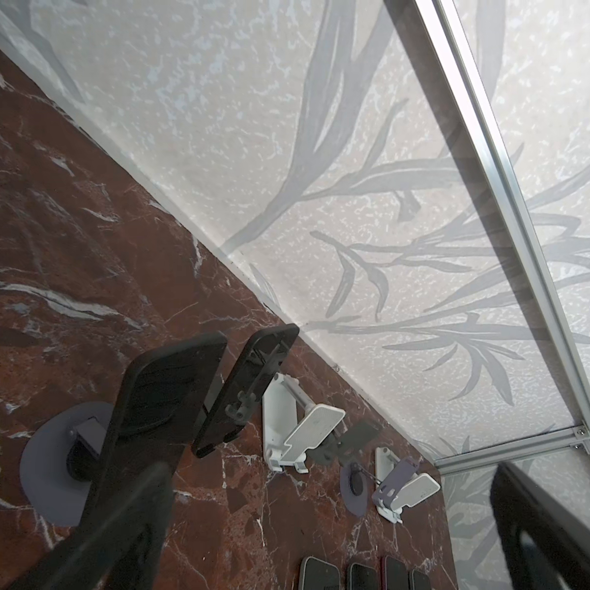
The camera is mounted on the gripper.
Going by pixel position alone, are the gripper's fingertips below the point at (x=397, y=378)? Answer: Yes.
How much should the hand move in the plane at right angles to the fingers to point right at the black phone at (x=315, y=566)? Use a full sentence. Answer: The planar move that aligns the end effector with the black phone at (x=315, y=566) is 1.7 centimetres to the left and 37.8 centimetres down.
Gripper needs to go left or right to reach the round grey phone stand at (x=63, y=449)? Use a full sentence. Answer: For alignment with the round grey phone stand at (x=63, y=449), the direction of travel is left.
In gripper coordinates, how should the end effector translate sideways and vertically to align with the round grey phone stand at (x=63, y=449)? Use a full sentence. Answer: The alignment correction needed for the round grey phone stand at (x=63, y=449) in the end effector's frame is 21.0 centimetres to the left and 13.2 centimetres down.
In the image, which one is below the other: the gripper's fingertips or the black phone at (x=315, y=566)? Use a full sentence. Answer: In the image, the black phone at (x=315, y=566) is below the gripper's fingertips.
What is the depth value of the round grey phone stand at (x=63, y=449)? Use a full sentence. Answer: The round grey phone stand at (x=63, y=449) is at a depth of 26.1 centimetres.
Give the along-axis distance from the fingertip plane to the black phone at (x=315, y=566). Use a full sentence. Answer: In the pointing direction, the distance still to close between the jaws and the black phone at (x=315, y=566) is 16.4 centimetres.
